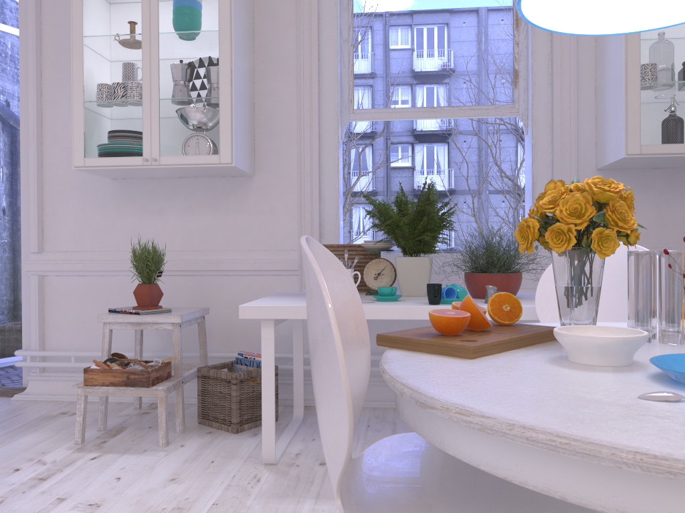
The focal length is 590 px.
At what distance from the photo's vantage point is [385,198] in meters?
6.50

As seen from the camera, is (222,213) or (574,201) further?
(222,213)

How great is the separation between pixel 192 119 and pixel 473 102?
151cm

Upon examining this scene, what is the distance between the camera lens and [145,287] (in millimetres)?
2773

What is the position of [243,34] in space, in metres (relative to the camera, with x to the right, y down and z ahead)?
(-0.51, -1.13, 3.02)

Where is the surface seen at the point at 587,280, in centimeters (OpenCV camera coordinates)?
(50, 5, 122)

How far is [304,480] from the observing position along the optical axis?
2.12m

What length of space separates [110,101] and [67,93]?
2.05 feet

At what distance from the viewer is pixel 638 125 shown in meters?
2.65

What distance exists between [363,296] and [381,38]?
1572 mm

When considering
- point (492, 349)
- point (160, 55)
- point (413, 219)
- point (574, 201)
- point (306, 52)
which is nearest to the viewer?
point (492, 349)

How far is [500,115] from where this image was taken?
3233 mm

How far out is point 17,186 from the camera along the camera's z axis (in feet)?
14.0

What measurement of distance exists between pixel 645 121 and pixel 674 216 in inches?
25.0

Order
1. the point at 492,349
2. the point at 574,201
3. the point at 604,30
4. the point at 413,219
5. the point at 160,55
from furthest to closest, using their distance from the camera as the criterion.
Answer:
the point at 160,55
the point at 413,219
the point at 604,30
the point at 574,201
the point at 492,349

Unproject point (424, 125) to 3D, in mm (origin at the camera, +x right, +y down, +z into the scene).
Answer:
(891, -1422, 6449)

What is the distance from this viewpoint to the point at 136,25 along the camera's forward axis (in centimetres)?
289

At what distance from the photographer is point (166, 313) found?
2.76 metres

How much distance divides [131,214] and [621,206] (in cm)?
276

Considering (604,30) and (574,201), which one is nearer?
(574,201)

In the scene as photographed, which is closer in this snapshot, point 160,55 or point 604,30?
point 604,30

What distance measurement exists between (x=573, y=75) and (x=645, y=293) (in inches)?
86.6

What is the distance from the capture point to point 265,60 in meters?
3.23
